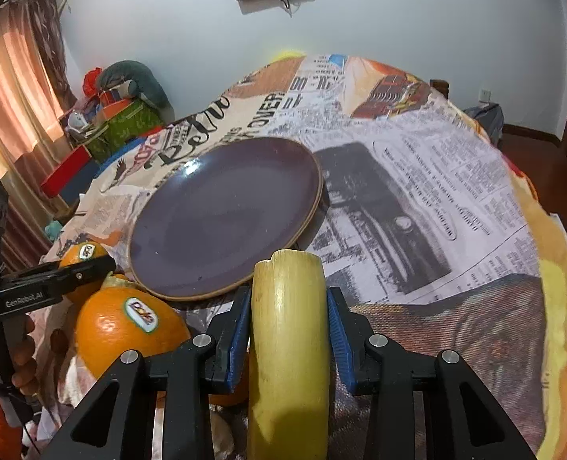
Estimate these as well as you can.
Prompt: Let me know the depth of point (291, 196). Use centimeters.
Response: The camera is 19.7 cm from point (291, 196).

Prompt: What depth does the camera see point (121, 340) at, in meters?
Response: It's about 0.081 m away.

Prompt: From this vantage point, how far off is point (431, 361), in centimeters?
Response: 6.4 cm.

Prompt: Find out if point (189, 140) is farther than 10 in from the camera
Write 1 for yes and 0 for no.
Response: 1

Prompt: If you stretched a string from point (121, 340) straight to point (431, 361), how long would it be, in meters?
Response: The distance is about 0.121 m.

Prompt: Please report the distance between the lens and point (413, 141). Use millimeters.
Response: Depth: 231 mm.

